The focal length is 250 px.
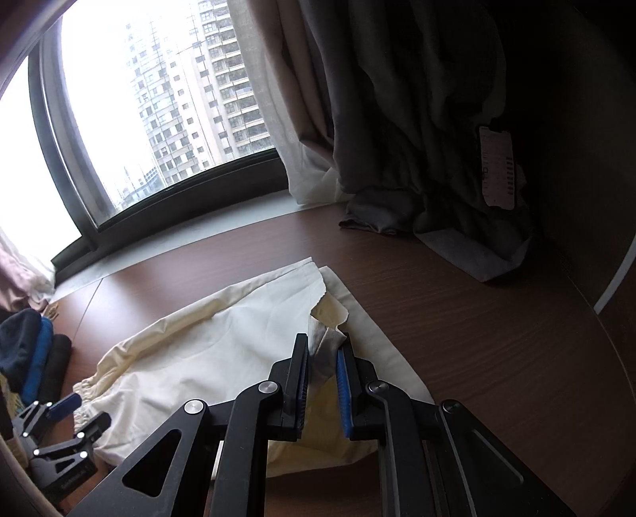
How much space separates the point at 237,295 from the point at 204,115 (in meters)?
0.431

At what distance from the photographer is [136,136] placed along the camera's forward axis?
0.391 m

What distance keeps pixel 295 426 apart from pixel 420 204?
32.6 centimetres

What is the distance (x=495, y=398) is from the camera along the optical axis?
6.43 inches

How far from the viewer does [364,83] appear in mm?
203

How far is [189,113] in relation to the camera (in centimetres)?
39.8

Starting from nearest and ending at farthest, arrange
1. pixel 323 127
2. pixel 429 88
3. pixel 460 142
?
pixel 429 88
pixel 460 142
pixel 323 127

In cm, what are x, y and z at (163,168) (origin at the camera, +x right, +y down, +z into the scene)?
(-38.5, -26.1, 47.1)

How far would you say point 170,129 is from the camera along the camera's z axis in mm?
411

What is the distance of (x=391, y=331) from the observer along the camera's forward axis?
243mm

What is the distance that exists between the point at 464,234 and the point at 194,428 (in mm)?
344

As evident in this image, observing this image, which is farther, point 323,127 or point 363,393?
point 323,127

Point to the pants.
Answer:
(223,346)

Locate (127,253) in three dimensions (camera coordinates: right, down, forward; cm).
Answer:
(-52.6, -5.8, 51.2)

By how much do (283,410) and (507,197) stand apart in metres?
0.380

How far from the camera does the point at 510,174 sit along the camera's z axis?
256 mm

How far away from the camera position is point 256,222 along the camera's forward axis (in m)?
0.456

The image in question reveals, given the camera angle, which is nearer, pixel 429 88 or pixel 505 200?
pixel 429 88
